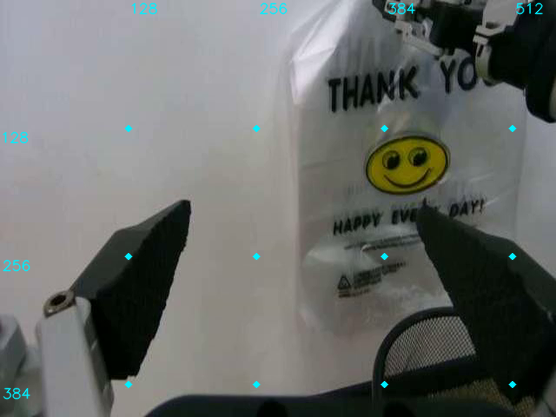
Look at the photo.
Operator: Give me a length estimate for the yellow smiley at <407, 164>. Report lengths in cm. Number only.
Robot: 11.4
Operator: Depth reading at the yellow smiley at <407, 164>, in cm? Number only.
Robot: 38.5
